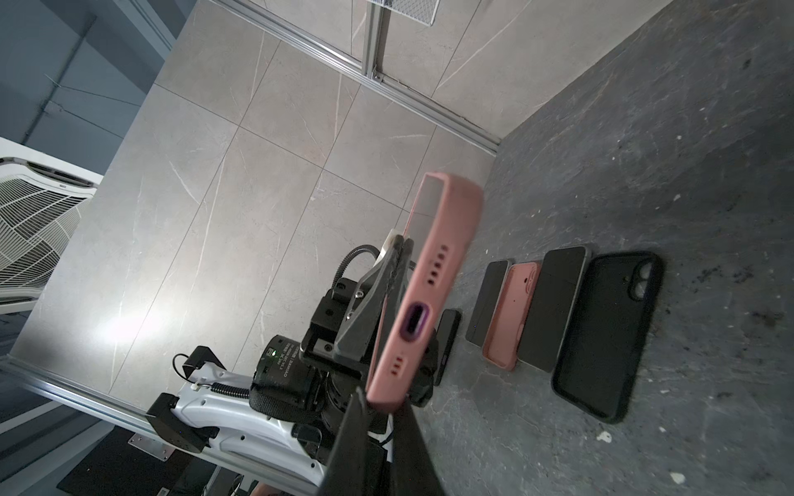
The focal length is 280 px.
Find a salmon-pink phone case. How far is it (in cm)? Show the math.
Pixel: (456, 221)
Edges: (380, 410), (458, 176)
Apparent size = √((458 - 380)² + (410 - 176)²) = 247 px
Physical size ≈ 6.5 cm
Depth = focal length × physical size / apparent size = 280 × 6.5 / 247 = 7.4 cm
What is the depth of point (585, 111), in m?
0.454
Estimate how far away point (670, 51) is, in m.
0.340
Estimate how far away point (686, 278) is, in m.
0.230
